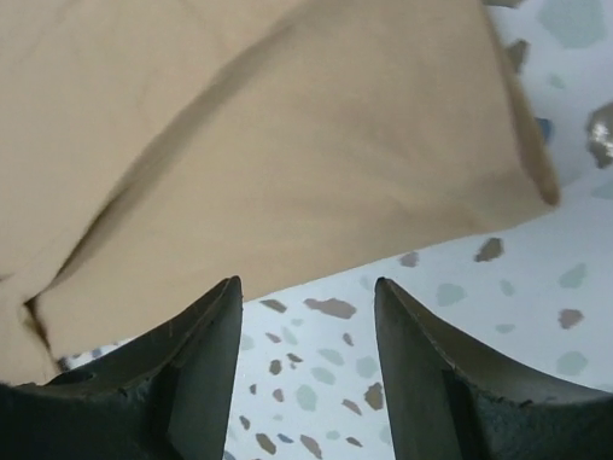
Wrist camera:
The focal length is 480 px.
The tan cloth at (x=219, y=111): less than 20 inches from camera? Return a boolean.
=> true
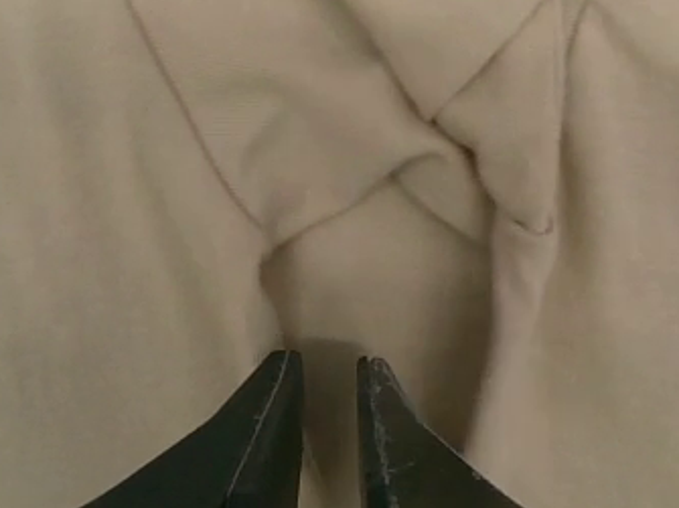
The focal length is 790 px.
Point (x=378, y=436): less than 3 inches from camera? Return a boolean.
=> false
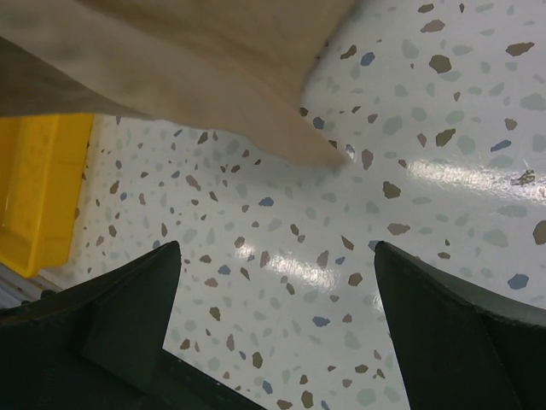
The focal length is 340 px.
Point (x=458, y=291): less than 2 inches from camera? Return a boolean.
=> false
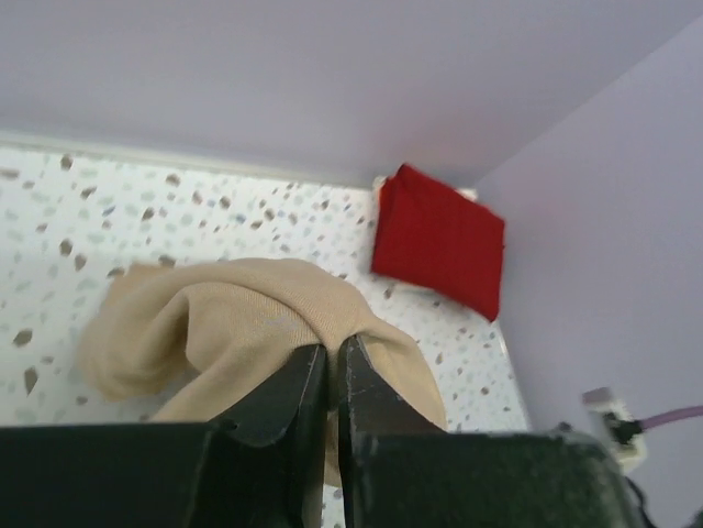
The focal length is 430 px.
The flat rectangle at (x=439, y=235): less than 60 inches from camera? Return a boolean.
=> true
